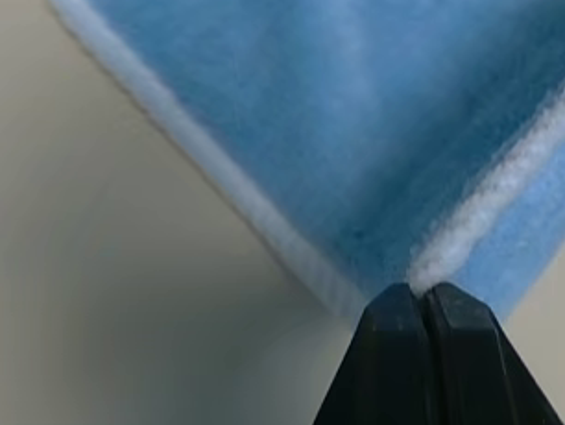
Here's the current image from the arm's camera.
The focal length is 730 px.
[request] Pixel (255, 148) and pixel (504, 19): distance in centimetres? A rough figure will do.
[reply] 7 cm
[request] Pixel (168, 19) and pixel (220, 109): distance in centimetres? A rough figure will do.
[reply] 4 cm
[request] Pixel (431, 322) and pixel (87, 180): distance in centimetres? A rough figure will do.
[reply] 14 cm
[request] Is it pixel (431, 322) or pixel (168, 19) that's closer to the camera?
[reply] pixel (431, 322)
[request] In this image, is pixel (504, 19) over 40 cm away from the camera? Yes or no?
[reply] no
